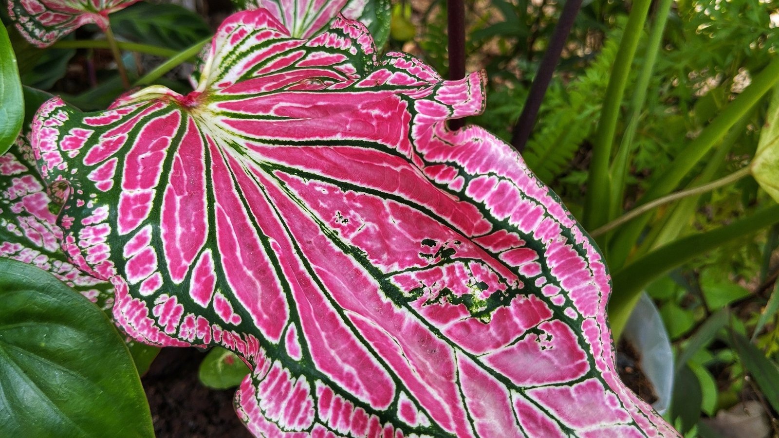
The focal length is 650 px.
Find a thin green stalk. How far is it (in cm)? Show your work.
Pixel: (671, 198)
Edges: (590, 234), (749, 170)
Size in pixels = √((749 - 590)² + (234 - 170)²) = 171 px
Real size ≈ 7.6 cm
Distance = focal length · real size / size in pixels = 650 · 7.6 / 171 = 28.9 cm
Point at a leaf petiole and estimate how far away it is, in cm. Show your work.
Pixel: (117, 57)
Edges: (107, 26), (128, 88)
Size in pixels = √((128 - 107)² + (88 - 26)²) = 65 px
Real size ≈ 3.4 cm
Distance = focal length · real size / size in pixels = 650 · 3.4 / 65 = 34.0 cm
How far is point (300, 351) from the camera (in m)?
0.233
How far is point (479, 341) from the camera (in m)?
0.243
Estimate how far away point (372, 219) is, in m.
0.257
